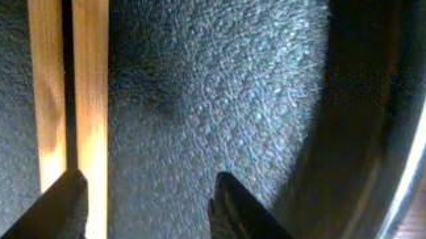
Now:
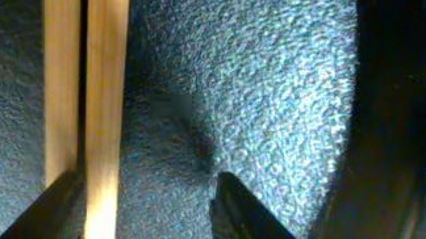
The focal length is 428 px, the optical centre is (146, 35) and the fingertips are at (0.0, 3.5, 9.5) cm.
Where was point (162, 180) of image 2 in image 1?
[149, 128]
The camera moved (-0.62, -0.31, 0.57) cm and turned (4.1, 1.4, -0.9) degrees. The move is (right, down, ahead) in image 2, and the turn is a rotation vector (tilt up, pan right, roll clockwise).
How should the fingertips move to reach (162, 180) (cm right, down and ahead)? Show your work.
Match in image 1: (149, 128)
Lens distortion: small
Corrected for the turn = (149, 128) rotated by (-4.1, -1.4, 0.9) degrees = (137, 161)
Parallax in x = 137 - 162 = -25 px
Pixels from centre = 137 - 146 = -9 px
Depth = (focal length · move right - pixels from centre · move ahead) / parallax = (428 · (-0.62) - (-9) · 0.57) / (-25) = (-265.36 - (-5.13)) / (-25) = -260.23 / (-25) = 10.4 cm
Right of the camera = (x - centre x) · depth / focal length = (162 - 146) · 10.4 / 428 = 0.4 cm
Down from the camera = (y - centre y) · depth / focal length = (180 - 35) · 10.4 / 428 = 3.5 cm
Offset = (right, down, depth) - fingertips = (0.4, 3.5, 10.4) - (0.0, 3.5, 9.5) = (0.4, 0.0, 0.9) cm
Would the fingertips close on that exact spot? maybe
